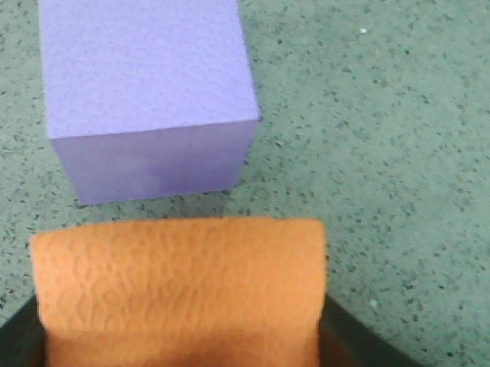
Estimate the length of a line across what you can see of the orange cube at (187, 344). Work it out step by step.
Actual span ~ 5.1 cm
Opposite edges: (46, 344), (318, 344)
Span in the image = 318 - 46 = 272 px
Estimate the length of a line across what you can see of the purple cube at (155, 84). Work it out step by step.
Actual span ~ 5.9 cm
Opposite edges: (45, 94), (252, 77)
Span in the image = sqrt((252 - 45)**2 + (94 - 77)**2) = 208 px
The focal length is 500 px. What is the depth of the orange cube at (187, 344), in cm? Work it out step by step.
Distance from the camera = focal length * actual span / span in the image = 500 * 5.1 / 272 = 9.4 cm
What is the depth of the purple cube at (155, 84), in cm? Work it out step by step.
Distance from the camera = focal length * actual span / span in the image = 500 * 5.9 / 208 = 14.2 cm
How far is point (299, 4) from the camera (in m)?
0.226
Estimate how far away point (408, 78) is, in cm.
21.5
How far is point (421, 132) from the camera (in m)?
0.207
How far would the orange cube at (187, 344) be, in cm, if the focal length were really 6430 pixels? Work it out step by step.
Distance from the camera = focal length * actual span / span in the image = 6430 * 5.1 / 272 = 120.6 cm
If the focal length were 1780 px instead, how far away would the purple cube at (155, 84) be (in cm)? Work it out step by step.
Distance from the camera = focal length * actual span / span in the image = 1780 * 5.9 / 208 = 50.5 cm
